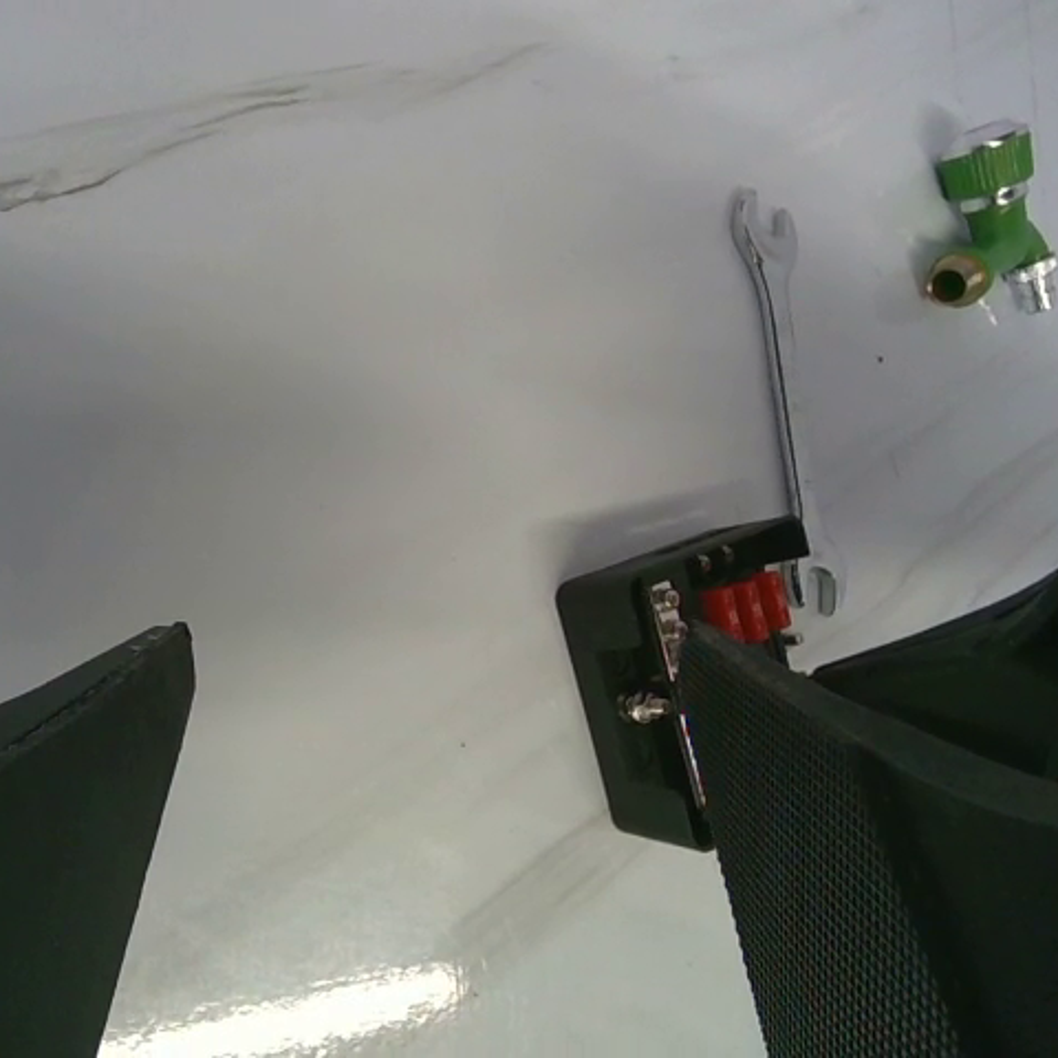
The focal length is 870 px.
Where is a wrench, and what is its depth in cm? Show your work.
Pixel: (814, 578)
Opposite edges: (762, 218), (821, 613)
Apparent size = √((821 − 762)² + (613 − 218)²) = 399 px
Physical size ≈ 16.4 cm
Depth = focal length × physical size / apparent size = 870 × 16.4 / 399 = 35.8 cm
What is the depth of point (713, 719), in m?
0.132
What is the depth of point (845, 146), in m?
0.399
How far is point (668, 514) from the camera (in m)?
0.307
